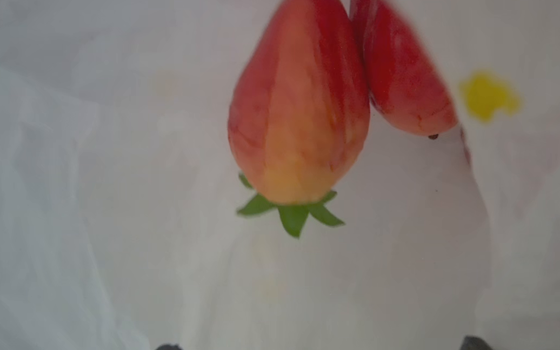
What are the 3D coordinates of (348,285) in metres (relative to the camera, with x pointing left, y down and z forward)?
(-0.033, 0.048, 0.173)

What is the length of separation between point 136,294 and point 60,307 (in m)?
0.064

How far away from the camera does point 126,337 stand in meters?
0.252

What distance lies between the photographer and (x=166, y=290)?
0.789 feet

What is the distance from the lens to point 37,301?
0.898ft

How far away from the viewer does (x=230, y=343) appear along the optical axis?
206 millimetres

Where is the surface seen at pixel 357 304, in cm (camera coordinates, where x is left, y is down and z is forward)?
(-3.5, 5.4, 16.8)

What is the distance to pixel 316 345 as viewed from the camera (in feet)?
0.577

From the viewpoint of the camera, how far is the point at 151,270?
9.73 inches

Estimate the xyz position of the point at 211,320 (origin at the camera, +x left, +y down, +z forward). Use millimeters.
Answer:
(39, 77, 218)

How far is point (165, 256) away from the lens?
0.244 metres

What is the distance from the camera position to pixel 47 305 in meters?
0.272

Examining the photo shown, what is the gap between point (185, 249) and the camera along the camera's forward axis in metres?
0.238
